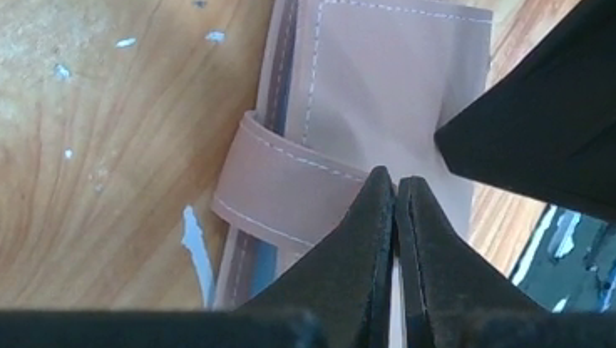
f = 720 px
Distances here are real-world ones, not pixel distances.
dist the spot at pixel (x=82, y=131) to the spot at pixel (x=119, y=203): 1.8 cm
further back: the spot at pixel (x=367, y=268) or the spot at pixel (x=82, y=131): the spot at pixel (x=82, y=131)
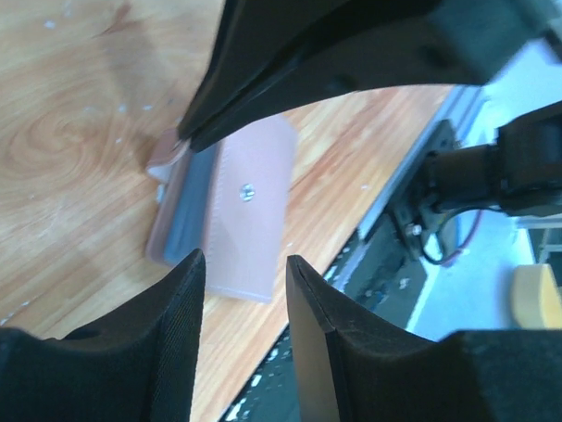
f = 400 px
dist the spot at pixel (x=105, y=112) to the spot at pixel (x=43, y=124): 2.9 cm
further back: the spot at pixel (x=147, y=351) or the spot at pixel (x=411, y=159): the spot at pixel (x=411, y=159)
